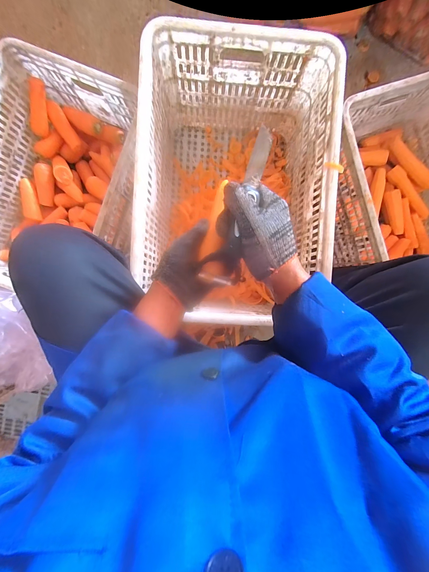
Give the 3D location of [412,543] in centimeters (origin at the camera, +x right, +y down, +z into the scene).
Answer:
(9.9, 12.9, 12.1)

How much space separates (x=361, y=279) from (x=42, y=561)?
0.496 meters

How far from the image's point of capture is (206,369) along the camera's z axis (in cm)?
29.3

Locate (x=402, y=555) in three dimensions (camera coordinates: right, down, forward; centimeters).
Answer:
(9.4, 13.4, 12.0)

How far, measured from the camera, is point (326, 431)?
18.8 centimetres

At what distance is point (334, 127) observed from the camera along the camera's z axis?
1.654 ft

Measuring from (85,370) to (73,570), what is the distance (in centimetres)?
18.7

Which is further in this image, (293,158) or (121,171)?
(293,158)

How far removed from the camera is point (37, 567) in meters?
0.135

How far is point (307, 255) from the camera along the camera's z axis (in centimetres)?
59.4

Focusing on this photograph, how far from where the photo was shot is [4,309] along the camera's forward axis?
0.551 metres

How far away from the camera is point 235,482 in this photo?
16.6cm

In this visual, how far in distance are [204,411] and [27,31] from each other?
1230 mm

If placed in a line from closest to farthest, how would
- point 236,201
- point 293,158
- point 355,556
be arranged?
point 355,556, point 236,201, point 293,158

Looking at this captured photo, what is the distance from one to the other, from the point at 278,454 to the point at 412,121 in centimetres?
103.2

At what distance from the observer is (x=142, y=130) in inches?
19.84

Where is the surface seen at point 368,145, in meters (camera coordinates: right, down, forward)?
(0.501, -0.457, 0.783)

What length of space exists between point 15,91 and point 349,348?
90.4cm

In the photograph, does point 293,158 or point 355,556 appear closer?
point 355,556

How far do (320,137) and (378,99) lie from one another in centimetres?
17.7

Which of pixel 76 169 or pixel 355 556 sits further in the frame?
pixel 76 169

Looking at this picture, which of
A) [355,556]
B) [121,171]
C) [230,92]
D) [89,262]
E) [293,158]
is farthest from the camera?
[293,158]

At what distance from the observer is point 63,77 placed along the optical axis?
59.0cm
